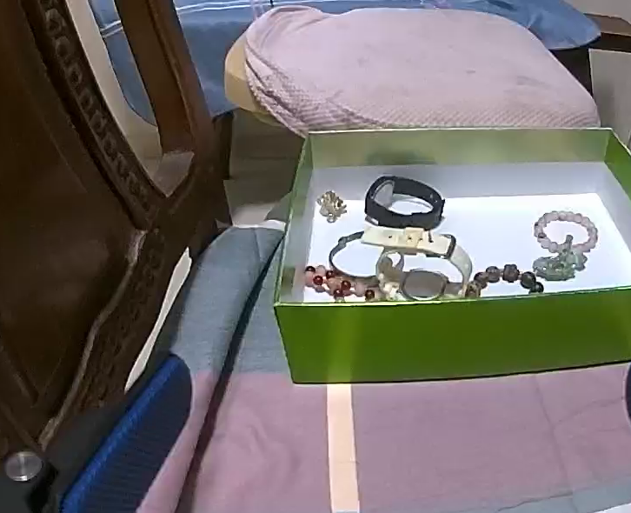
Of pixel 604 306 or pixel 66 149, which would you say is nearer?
pixel 66 149

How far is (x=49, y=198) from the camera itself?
8.82 inches

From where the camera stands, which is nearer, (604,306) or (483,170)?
(604,306)

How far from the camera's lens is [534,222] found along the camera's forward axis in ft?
1.415

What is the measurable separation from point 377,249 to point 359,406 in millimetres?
148

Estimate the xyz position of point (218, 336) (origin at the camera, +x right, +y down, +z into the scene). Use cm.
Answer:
(-6.3, 5.1, 33.7)

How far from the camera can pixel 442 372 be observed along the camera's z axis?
1.042ft

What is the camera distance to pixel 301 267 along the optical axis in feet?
1.262

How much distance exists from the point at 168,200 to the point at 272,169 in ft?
3.280

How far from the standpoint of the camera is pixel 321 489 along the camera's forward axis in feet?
0.905

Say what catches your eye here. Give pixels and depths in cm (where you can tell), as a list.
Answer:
- pink bead bracelet (567, 229)
- black watch (404, 201): 46.1 cm
- cream watch (420, 260): 41.0 cm
- small brooch (330, 205): 46.0 cm
- green box (494, 334): 29.3 cm
- pink cushion (415, 69): 52.4 cm

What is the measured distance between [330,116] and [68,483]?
43.8cm

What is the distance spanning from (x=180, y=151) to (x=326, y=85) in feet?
0.602

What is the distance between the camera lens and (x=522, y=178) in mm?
449

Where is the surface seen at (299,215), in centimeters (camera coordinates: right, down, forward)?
(-1.2, -3.1, 39.8)

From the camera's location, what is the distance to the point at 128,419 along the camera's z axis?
9.0cm

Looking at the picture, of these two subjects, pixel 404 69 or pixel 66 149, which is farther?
pixel 404 69

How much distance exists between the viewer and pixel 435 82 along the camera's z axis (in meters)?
0.496
